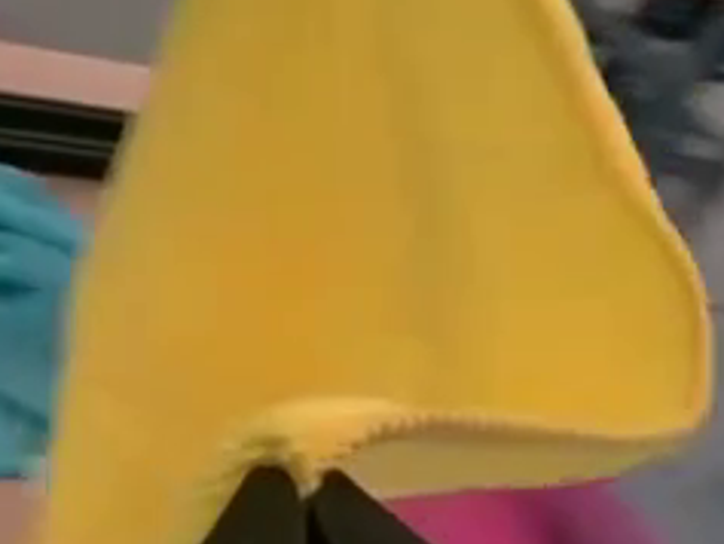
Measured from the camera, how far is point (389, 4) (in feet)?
0.49

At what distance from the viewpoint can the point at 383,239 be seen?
15.2cm

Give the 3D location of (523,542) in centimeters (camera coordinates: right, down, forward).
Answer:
(9.4, 16.1, 59.4)

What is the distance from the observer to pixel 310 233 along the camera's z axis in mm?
152

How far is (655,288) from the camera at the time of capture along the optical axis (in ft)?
0.49

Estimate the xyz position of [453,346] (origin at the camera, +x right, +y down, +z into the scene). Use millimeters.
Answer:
(13, 11, 151)

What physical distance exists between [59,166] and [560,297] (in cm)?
58.0

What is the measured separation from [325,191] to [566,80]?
3.8 cm

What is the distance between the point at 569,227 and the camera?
0.15 metres

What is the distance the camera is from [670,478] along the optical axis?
2542mm

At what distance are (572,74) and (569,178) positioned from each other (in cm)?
1.5

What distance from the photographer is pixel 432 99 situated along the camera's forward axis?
0.495ft

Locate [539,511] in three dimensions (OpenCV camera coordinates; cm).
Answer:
(10.4, 14.4, 60.4)

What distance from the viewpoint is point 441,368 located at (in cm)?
15.0

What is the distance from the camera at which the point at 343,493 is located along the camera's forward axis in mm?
93
